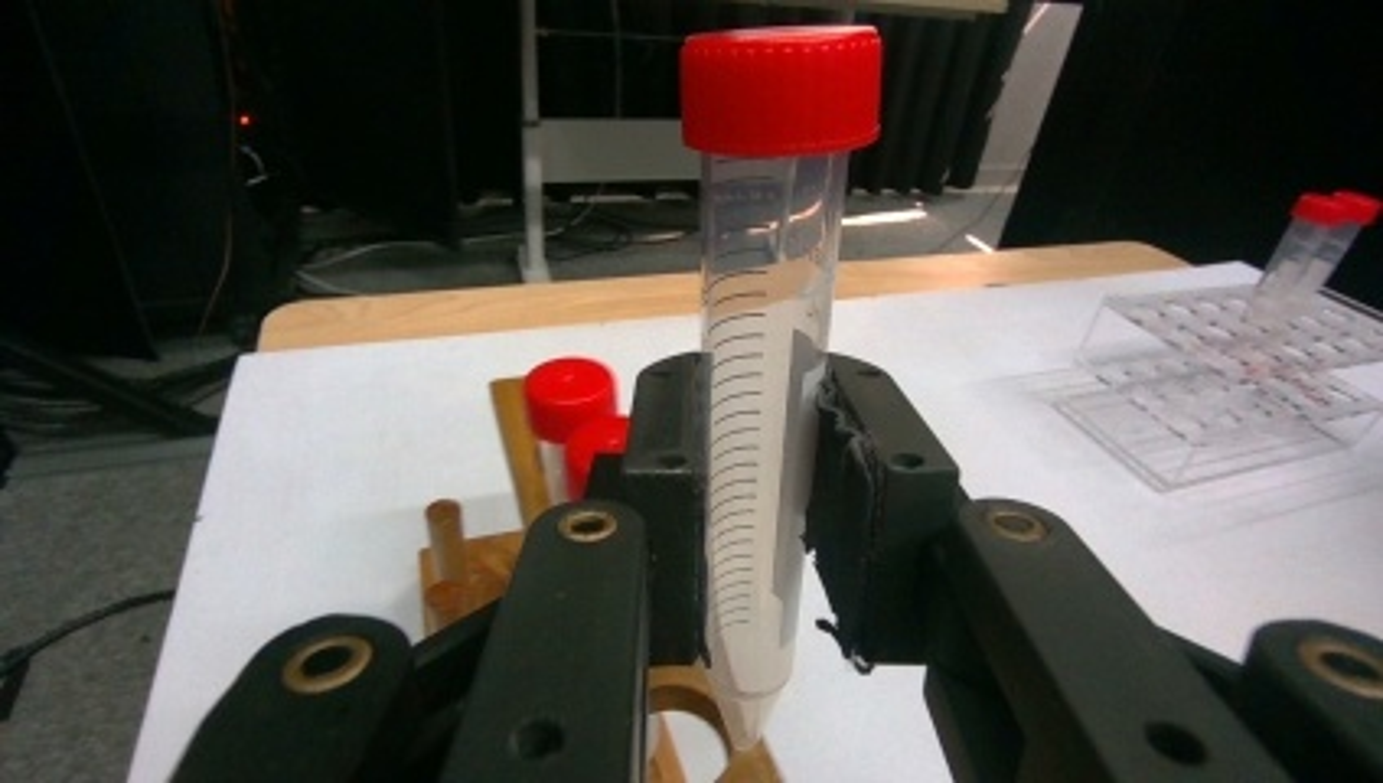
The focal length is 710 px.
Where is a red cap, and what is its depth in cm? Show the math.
Location: (569, 383)
Edge pixels: (529, 416), (607, 369)
Apparent size = sqrt((607 - 529)^2 + (416 - 369)^2) = 91 px
Real size: about 2.0 cm
Depth = focal length * real size / apparent size = 710 * 2.0 / 91 = 15.6 cm
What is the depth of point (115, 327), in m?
1.160
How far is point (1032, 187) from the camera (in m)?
1.531
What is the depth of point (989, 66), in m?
2.411
